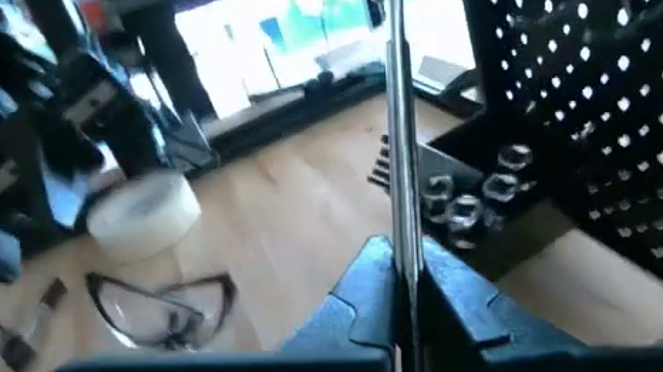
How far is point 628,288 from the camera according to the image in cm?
30.5

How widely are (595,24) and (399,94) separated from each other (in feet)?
0.663

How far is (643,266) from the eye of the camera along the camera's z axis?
0.290m

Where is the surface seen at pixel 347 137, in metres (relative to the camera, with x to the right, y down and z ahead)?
(0.023, -0.065, 0.606)

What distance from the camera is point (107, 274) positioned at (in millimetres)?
507

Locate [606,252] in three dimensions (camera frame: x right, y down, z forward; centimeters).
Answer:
(20.8, 5.0, 33.5)

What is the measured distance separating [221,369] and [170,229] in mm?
507

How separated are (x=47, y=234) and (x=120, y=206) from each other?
10.8 cm

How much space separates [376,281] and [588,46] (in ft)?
0.782

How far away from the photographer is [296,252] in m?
0.443

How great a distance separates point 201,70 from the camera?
92.8 centimetres

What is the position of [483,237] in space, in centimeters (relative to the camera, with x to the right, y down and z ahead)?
(8.8, 3.0, 26.1)

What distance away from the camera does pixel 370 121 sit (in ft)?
2.040

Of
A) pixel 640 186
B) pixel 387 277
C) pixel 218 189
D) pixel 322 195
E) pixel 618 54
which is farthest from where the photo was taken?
pixel 218 189

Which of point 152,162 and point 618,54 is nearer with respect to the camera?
point 618,54

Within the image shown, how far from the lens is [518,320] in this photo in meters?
0.064

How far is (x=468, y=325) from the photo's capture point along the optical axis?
0.207 ft

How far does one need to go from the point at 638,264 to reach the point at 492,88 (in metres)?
0.160

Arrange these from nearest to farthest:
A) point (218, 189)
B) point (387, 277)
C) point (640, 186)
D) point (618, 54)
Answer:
1. point (387, 277)
2. point (618, 54)
3. point (640, 186)
4. point (218, 189)

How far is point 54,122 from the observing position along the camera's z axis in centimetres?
27.3

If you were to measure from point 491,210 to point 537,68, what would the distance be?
0.353 feet

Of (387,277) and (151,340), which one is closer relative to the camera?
(387,277)

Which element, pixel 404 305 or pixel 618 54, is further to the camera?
pixel 618 54
